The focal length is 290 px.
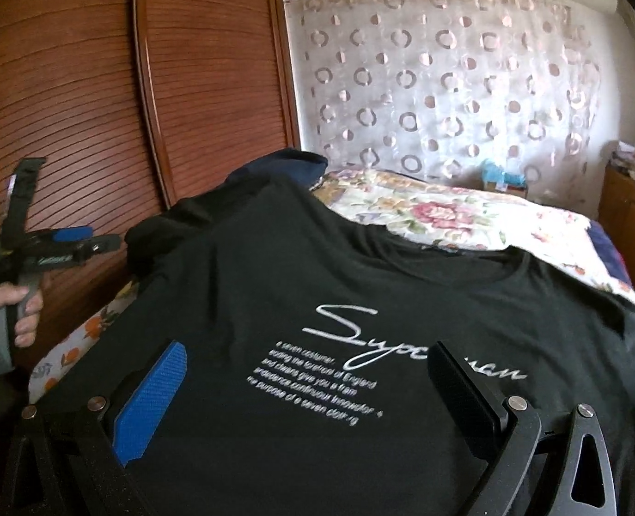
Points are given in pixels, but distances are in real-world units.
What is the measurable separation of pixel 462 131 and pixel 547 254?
4.246ft

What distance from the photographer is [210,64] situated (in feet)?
2.81

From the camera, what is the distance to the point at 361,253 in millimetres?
455

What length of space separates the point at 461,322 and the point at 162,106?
972 millimetres

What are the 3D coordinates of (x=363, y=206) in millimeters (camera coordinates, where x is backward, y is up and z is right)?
(-1256, 224, 204)

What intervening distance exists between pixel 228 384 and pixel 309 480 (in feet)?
0.43

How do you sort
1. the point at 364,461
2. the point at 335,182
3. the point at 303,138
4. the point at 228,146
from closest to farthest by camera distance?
the point at 364,461
the point at 228,146
the point at 335,182
the point at 303,138

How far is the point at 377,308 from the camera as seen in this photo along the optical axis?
0.35 meters

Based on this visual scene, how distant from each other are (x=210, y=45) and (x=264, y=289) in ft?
3.27

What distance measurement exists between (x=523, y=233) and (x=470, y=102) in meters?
1.20

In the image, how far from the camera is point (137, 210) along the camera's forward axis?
0.77 m

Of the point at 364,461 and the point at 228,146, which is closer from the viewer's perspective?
the point at 364,461

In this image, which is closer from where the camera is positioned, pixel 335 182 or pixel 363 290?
pixel 363 290

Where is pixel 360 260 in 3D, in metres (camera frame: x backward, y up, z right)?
(-0.441, -0.003, 0.066)

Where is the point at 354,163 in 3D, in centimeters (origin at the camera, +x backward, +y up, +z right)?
(-232.3, 77.9, 31.1)

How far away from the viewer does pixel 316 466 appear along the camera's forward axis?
0.636 feet

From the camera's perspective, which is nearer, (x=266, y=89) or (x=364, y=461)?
(x=364, y=461)

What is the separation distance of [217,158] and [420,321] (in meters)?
0.97

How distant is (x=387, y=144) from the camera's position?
2.10 meters

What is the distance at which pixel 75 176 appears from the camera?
0.56 metres

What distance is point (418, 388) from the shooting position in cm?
24.8

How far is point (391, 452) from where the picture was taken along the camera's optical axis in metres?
0.20

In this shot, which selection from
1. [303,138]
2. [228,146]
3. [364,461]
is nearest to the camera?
[364,461]
